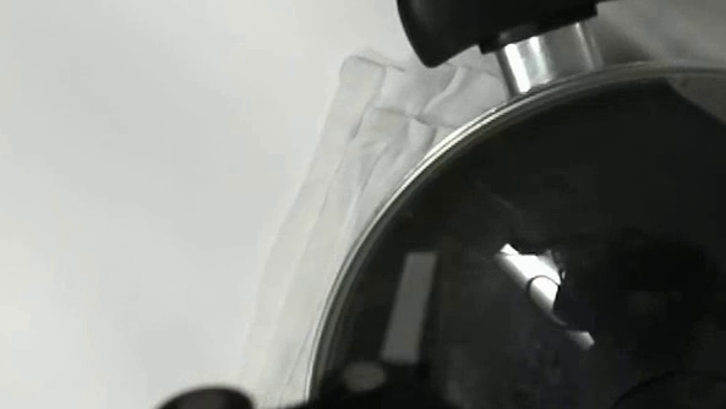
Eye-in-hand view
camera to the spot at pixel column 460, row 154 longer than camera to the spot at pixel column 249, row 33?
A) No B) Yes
A)

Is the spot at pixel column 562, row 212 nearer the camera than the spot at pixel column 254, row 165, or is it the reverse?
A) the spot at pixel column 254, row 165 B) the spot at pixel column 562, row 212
B)

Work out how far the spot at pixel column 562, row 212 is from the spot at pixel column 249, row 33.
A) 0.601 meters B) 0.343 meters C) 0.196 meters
C)

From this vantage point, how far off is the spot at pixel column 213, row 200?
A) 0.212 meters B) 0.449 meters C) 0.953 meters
B)

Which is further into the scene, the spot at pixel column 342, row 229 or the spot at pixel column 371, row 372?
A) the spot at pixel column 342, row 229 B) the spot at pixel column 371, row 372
A)

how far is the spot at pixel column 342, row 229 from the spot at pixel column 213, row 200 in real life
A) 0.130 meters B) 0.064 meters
B)

